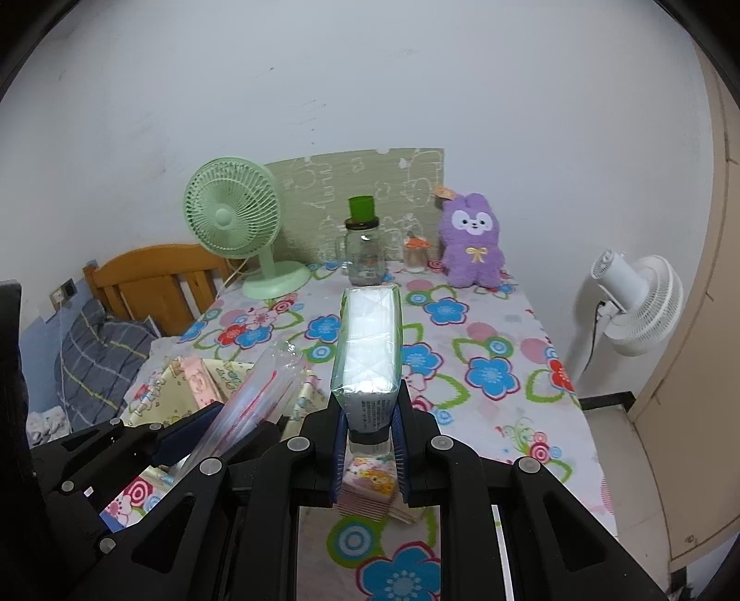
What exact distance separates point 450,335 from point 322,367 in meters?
0.212

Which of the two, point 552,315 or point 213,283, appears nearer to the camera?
point 552,315

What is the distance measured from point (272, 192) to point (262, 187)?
0.023m

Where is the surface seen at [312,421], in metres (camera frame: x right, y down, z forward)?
(-0.019, 0.036, 0.092)

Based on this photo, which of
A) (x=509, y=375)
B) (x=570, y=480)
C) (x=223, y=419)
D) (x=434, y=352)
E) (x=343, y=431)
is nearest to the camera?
(x=343, y=431)

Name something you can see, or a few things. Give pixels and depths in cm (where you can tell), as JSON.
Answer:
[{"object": "green tissue pack", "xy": [370, 342], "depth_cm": 10.4}, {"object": "purple plush bunny", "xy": [472, 245], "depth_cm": 55.1}, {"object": "white floor fan", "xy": [638, 301]}]

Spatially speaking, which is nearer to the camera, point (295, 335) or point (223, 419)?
point (223, 419)

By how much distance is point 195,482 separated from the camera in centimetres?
5.6

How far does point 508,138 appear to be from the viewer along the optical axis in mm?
513

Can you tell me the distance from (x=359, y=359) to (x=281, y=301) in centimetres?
54.0

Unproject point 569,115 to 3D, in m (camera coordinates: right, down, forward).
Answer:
(0.501, -0.499, 0.434)

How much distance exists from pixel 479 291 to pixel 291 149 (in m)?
0.555

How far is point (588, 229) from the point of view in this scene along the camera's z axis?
589mm

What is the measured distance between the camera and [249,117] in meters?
0.544

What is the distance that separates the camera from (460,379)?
1.223 feet

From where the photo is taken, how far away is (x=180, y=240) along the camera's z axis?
756 millimetres

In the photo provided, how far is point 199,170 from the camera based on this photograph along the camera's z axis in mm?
424

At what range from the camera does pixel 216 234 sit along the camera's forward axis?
0.487m
